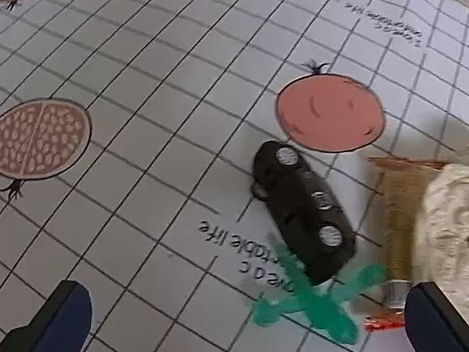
> In normalised coordinates running from -1 at the right edge to +1 at the left edge, is the pomegranate-print grid cloth at (46,127)'s horizontal coordinate positive or negative?
Positive.
> Between the pomegranate-print grid cloth at (46,127) and the image centre, which has the smaller pixel x-coordinate, the object or the centre?
The object.
